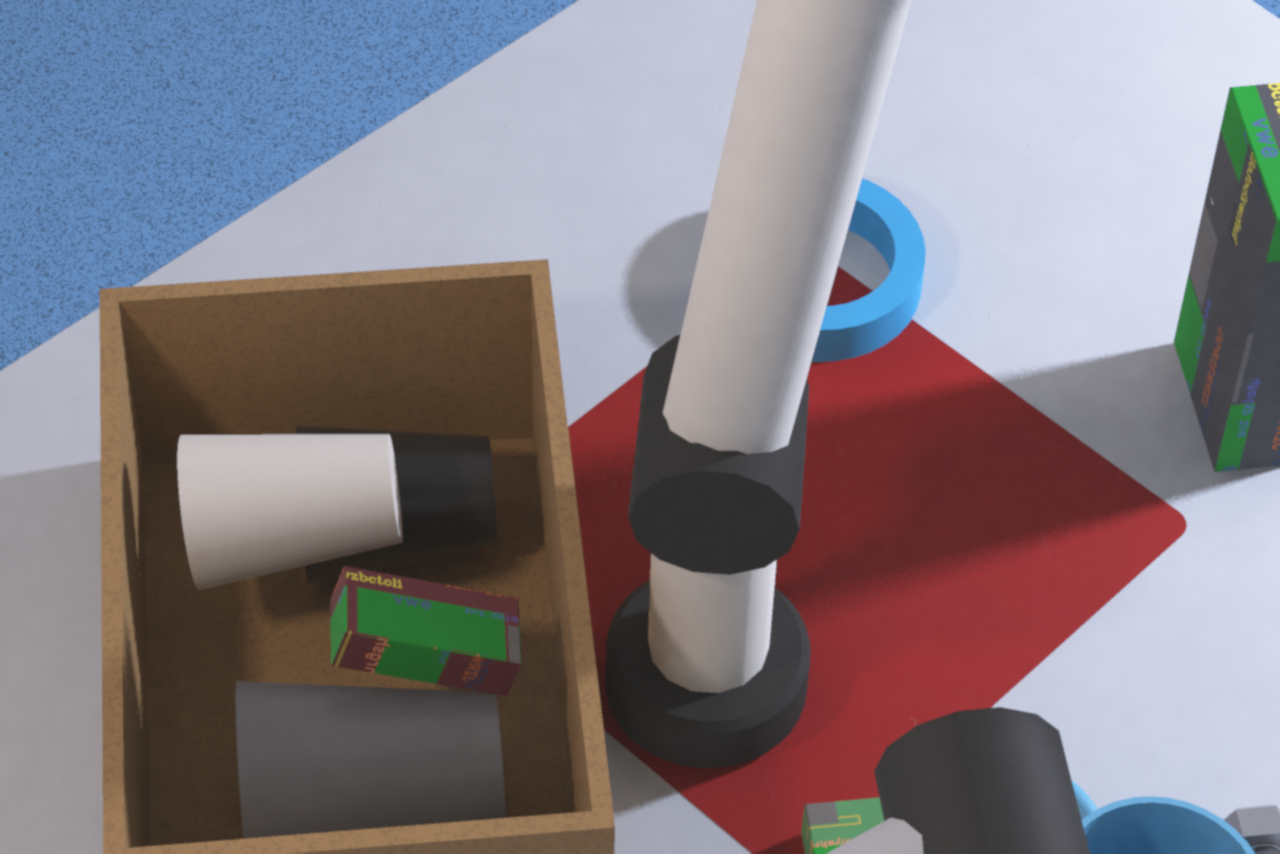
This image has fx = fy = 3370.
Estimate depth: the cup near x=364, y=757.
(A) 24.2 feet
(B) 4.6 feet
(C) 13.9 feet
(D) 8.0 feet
B

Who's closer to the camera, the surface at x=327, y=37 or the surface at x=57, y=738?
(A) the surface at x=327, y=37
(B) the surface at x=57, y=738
B

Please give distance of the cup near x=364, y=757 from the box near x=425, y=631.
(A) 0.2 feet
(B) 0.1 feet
A

